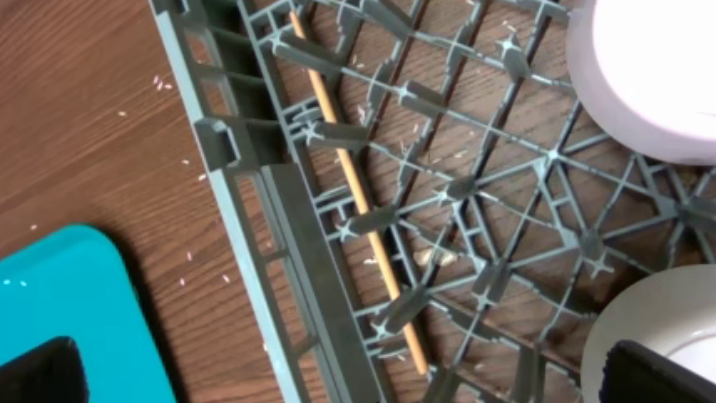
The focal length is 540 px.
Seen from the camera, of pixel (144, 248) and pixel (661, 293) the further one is pixel (144, 248).
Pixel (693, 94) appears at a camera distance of 22 centimeters.
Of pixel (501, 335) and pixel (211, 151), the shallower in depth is pixel (211, 151).
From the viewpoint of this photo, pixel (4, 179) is 49 centimeters away.
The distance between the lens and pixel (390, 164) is 35 centimeters.
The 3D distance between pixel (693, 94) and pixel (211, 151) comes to 23 centimeters.
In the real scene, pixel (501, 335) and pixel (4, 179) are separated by 45 centimeters, point to point.
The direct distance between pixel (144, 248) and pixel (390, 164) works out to 22 centimeters.
